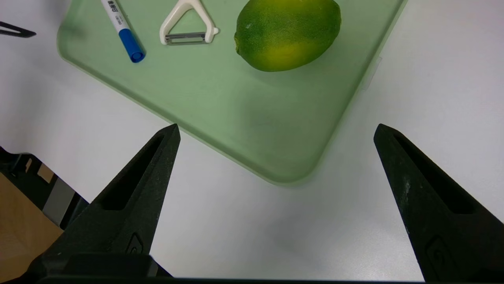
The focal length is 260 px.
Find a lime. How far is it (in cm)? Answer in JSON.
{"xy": [287, 33], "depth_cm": 18.5}
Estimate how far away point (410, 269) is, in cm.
19.9
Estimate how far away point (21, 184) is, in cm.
52.5
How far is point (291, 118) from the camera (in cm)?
23.8
